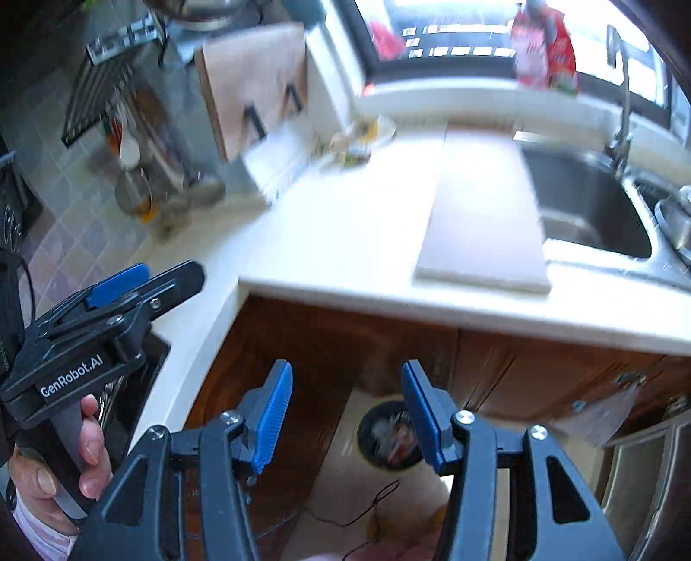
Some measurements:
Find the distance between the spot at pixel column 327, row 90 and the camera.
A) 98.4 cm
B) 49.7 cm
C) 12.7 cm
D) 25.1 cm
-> B
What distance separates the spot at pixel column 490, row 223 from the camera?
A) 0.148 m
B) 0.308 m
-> B
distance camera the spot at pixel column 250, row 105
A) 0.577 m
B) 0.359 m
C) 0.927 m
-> B
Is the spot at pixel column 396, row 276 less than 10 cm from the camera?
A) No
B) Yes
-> A
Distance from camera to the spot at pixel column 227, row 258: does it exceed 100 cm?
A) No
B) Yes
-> A
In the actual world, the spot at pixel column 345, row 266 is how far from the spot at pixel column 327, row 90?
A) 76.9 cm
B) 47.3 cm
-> B
